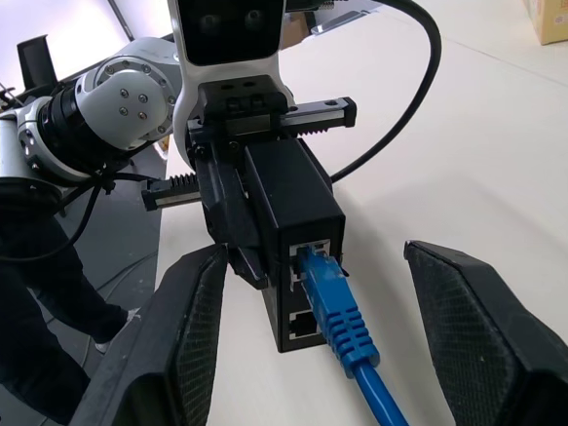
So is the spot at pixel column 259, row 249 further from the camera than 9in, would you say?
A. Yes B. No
B.
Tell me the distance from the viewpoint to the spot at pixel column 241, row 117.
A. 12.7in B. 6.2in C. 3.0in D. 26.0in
B.
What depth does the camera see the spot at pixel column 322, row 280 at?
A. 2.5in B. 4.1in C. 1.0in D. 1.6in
B.
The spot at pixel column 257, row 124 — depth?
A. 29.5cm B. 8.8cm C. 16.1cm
C.
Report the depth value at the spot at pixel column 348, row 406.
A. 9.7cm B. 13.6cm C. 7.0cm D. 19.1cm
D.
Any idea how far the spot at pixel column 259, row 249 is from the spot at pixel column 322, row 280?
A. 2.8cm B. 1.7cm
A.
